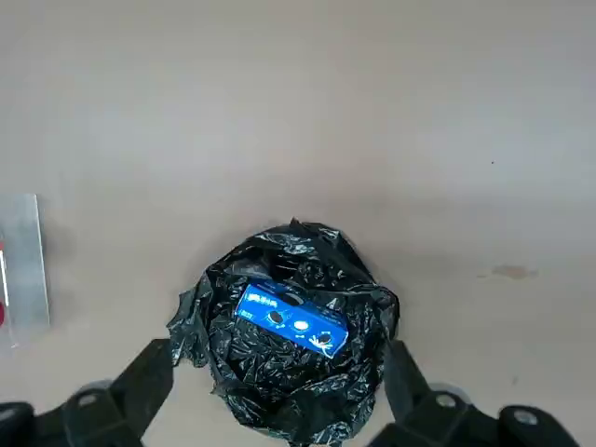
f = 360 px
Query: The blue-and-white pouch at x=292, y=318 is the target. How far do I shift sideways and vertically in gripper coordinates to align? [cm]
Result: left 0.9 cm; down 14.0 cm
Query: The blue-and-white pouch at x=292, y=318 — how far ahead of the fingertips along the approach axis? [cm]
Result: 39.2 cm
